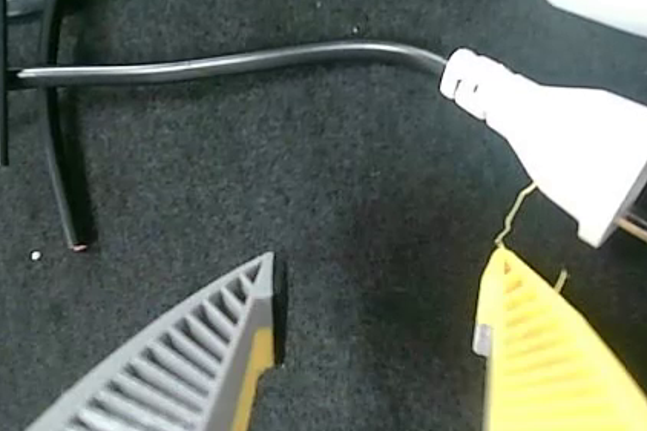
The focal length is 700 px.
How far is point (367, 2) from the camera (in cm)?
13.8
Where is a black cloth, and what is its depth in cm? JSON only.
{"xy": [301, 177], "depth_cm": 14.2}
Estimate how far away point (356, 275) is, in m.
0.137
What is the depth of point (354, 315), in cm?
13.7
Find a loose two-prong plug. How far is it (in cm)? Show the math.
Location: (577, 138)
Endpoints: (577, 222), (611, 93)
Size in the image = sqrt((611 - 577)^2 + (222 - 93)^2) = 133 px
Real size ≈ 2.1 cm
Depth = focal length * real size / size in the image = 700 * 2.1 / 133 = 11.1 cm
